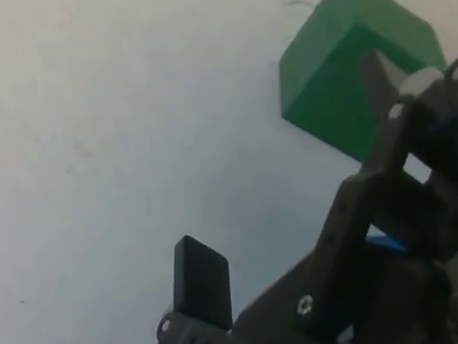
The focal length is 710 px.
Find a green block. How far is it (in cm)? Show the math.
Location: (344, 65)
Edges: (311, 134), (401, 7)
Span in the image = √((401 - 311)² + (134 - 7)²) = 156 px
Real span ≈ 6.6 cm
Distance = focal length · real span / span in the image = 710 · 6.6 / 156 = 30.0 cm
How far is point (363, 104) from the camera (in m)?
0.283
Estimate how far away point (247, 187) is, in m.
0.382
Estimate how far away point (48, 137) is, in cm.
36.9
